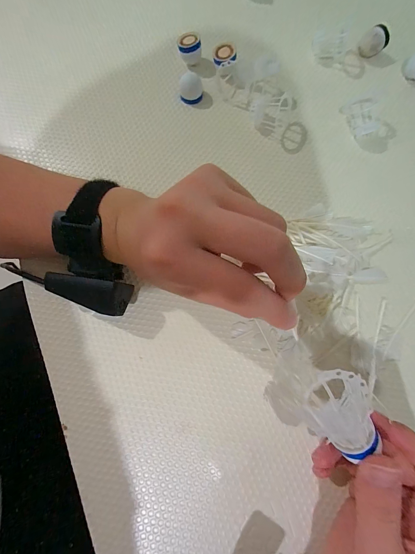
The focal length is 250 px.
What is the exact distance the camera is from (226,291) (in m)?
0.128

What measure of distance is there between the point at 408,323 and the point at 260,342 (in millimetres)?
144

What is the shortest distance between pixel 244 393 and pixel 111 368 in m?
0.124

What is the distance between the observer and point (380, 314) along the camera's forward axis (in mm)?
243

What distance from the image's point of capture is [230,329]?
0.244 meters

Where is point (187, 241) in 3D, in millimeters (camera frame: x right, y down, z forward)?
(-10, -18, 126)

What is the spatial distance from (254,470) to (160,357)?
12.5 cm

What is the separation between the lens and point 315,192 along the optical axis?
0.893 feet

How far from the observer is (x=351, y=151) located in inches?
11.11

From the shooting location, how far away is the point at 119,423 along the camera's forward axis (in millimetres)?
229

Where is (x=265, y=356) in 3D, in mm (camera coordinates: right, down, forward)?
(54, 74, 238)

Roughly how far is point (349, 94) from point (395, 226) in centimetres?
17.1

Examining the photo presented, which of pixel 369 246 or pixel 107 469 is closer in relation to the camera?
pixel 107 469

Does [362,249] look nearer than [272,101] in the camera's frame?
Yes

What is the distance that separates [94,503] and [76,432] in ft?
0.186

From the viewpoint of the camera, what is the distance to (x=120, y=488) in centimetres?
21.8

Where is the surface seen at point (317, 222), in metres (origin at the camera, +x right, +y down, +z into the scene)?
(0.113, -0.056, 0.260)

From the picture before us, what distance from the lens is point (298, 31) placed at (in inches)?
12.44

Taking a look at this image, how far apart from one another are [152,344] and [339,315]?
0.180m

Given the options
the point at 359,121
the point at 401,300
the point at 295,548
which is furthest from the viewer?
the point at 359,121

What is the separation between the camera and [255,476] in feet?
0.712

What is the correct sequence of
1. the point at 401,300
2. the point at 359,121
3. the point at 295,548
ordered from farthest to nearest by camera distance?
the point at 359,121 → the point at 401,300 → the point at 295,548

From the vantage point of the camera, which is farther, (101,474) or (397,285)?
(397,285)
